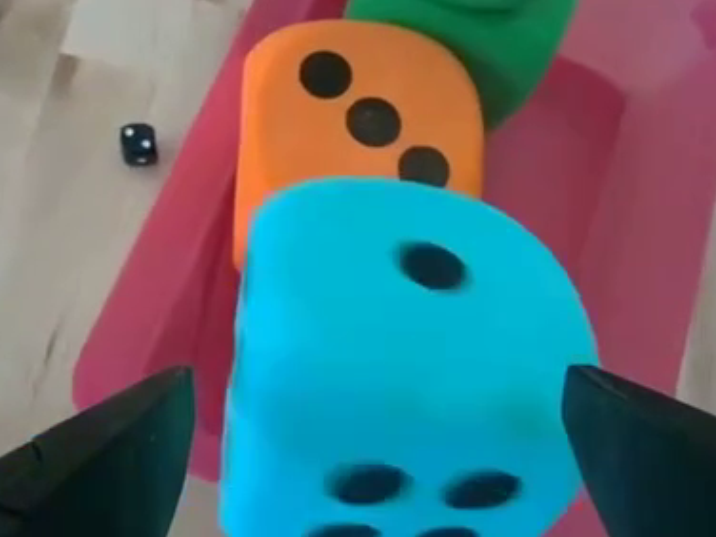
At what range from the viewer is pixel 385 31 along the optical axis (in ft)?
0.668

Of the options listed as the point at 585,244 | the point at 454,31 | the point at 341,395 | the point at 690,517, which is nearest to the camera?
the point at 690,517

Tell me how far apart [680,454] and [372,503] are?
0.235 feet

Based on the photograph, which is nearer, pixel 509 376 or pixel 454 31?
pixel 509 376

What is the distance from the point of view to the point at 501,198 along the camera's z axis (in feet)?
0.956

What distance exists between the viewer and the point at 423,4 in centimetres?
20.3

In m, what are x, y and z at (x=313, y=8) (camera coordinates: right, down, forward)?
(-0.019, -0.108, 0.257)

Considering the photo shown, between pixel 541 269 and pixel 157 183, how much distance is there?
17.4 cm

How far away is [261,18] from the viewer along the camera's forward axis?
0.226 m

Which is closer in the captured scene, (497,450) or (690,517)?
(690,517)

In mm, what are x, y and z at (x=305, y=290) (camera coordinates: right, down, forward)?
(-11, 5, 130)

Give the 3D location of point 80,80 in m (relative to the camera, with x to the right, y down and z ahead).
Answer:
(-0.120, -0.081, 0.261)

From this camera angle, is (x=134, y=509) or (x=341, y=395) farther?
(x=341, y=395)

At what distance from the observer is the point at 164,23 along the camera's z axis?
0.276 meters

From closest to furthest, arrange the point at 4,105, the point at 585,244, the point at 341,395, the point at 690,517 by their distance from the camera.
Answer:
the point at 690,517, the point at 341,395, the point at 4,105, the point at 585,244

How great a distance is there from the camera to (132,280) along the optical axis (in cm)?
18.8

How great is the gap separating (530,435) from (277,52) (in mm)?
139

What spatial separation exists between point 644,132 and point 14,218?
28.8 cm

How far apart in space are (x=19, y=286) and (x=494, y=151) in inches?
8.50

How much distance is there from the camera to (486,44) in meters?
0.216

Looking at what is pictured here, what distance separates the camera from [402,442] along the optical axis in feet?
0.401

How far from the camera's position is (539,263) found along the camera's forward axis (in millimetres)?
148

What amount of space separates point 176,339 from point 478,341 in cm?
14.9
